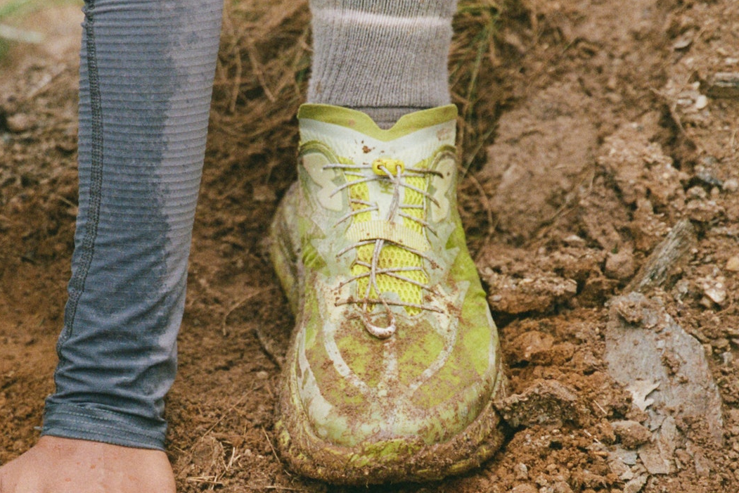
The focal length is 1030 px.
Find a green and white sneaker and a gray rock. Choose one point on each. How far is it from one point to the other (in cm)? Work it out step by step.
Green and white sneaker: at (381, 304), depth ~ 53.7 cm
Gray rock: at (650, 370), depth ~ 52.6 cm
Gap across the image ~ 14.0 cm
Depth gap = 53.7 - 52.6 = 1.1 cm
Total distance = sqrt(gap across the image**2 + depth gap**2) = sqrt(14.0**2 + 1.1**2) = 14.0 cm
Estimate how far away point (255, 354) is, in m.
0.595
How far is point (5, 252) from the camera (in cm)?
63.9
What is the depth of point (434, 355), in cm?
52.0
